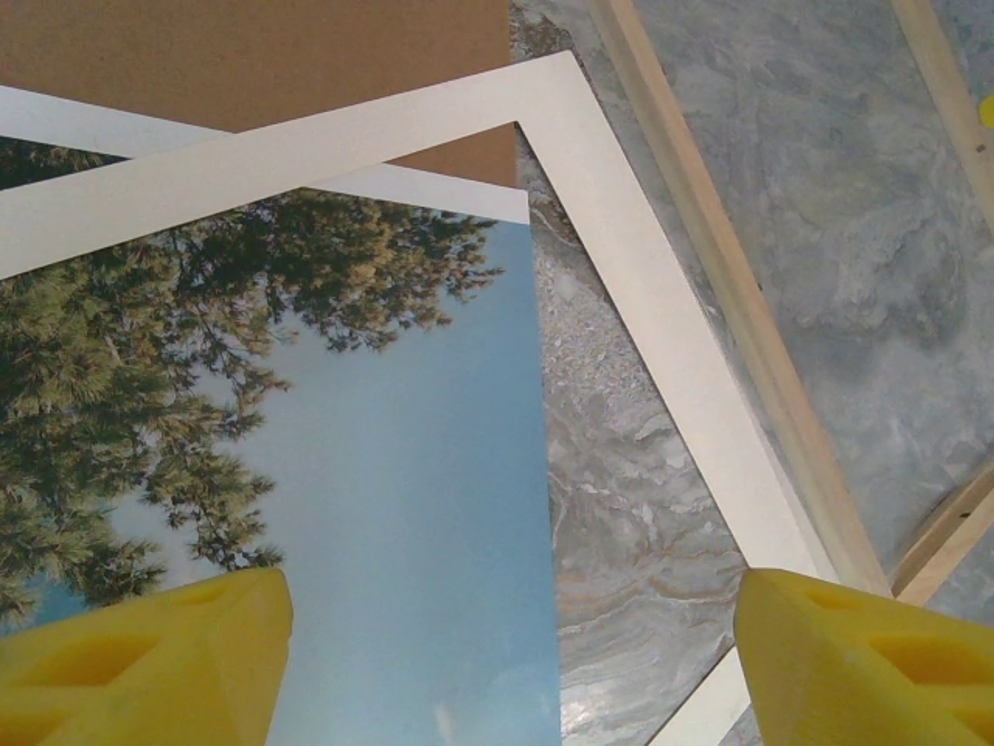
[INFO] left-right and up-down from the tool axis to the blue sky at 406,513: left: 3.7 cm, down: 6.6 cm
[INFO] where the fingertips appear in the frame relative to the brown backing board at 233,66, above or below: below
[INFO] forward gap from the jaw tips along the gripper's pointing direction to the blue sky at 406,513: 10.4 cm
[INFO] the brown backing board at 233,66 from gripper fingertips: 21.8 cm
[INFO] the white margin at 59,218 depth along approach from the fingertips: 11.7 cm
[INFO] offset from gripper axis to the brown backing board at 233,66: left: 10.2 cm, up: 7.8 cm
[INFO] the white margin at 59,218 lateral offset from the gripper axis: left: 13.9 cm
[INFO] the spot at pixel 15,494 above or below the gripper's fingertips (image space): above
